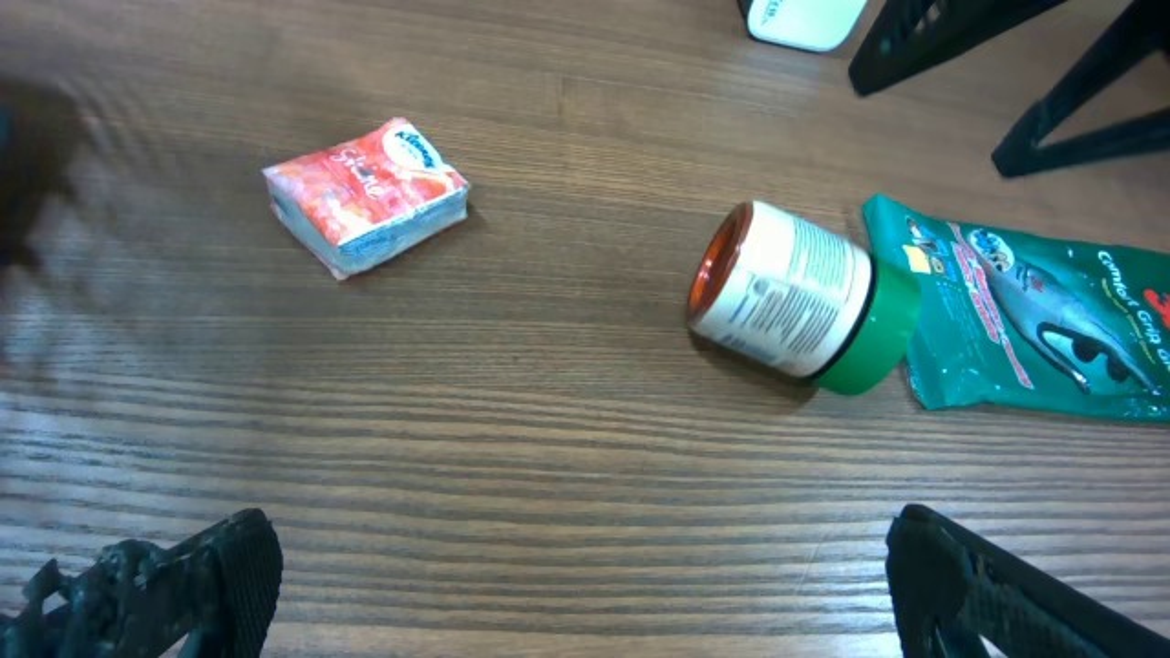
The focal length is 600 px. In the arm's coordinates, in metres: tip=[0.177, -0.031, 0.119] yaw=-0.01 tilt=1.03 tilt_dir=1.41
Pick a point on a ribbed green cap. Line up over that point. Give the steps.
Ribbed green cap: pixel (874, 350)
Where the gripper would land: (487, 622)
Offset right in the image ≈ 0.152 m
Offset up in the image ≈ 0.107 m
Image right, in the arm's axes = (cos(yaw), sin(yaw)) = (cos(-0.01), sin(-0.01)) = (1.000, -0.010)
Image up, in the arm's axes = (-sin(yaw), cos(yaw)) = (0.010, 1.000)
Move = offset right × image right + offset up × image up = 0.152 × (1.000, -0.010) + 0.107 × (0.010, 1.000) = (0.153, 0.105) m
Goal = tip + move = (0.177, -0.031) + (0.153, 0.105) = (0.330, 0.074) m
Length of the move = √(0.153² + 0.105²) = 0.186 m
Lined up to begin with (within 0.02 m)? 0.186 ≥ 0.02, so no
